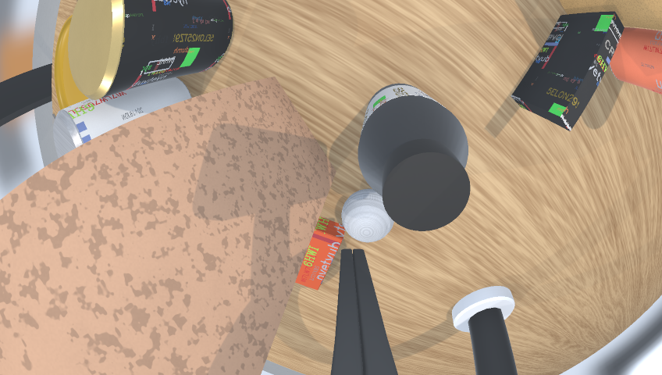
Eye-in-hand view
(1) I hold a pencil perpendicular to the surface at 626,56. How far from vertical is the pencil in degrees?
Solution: ~90 degrees
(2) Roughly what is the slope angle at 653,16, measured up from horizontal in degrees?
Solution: ~90 degrees
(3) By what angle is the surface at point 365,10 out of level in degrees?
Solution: ~0 degrees
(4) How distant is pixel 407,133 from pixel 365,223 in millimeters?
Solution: ~98 mm
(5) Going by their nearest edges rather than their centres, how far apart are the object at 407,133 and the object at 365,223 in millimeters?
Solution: ~30 mm
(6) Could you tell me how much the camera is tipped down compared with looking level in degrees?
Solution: ~58 degrees
